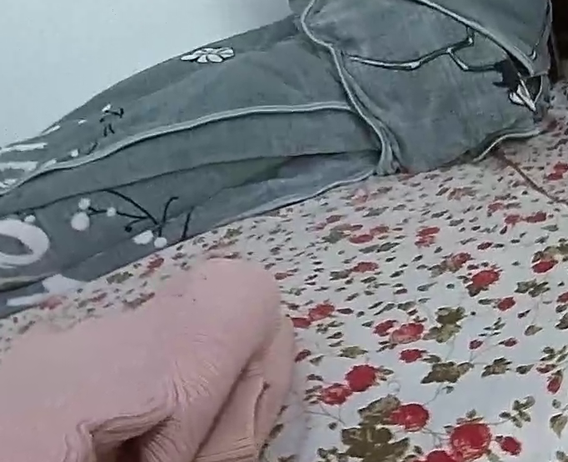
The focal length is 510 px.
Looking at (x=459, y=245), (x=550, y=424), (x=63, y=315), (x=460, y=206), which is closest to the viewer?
(x=550, y=424)

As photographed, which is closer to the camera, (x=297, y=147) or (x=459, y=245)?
(x=459, y=245)

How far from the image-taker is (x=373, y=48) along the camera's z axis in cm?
58.0

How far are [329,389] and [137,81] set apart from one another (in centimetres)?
70.4

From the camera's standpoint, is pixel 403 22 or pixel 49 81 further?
pixel 49 81

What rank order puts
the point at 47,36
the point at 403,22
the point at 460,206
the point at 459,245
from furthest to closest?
1. the point at 47,36
2. the point at 403,22
3. the point at 460,206
4. the point at 459,245

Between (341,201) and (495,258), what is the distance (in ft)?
0.791

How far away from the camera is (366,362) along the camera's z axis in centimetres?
26.8

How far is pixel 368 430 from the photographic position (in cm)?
21.6

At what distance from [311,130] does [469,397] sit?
0.426m

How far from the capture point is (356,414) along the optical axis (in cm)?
22.8

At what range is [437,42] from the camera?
55.7 centimetres

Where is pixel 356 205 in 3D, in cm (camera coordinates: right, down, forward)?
(7.7, -2.9, 54.8)

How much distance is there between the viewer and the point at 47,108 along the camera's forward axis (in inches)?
33.62

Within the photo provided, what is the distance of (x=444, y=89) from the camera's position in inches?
22.03

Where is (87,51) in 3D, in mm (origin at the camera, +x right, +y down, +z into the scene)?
(-324, -340, 846)

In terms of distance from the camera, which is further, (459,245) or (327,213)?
(327,213)

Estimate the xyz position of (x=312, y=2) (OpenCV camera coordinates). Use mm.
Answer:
(54, -305, 639)

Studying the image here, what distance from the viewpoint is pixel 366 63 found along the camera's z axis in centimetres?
58.2

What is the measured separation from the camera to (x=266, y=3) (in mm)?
889

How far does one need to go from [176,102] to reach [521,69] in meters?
0.427

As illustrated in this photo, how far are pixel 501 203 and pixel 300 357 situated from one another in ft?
0.876

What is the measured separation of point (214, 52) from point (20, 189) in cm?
40.5
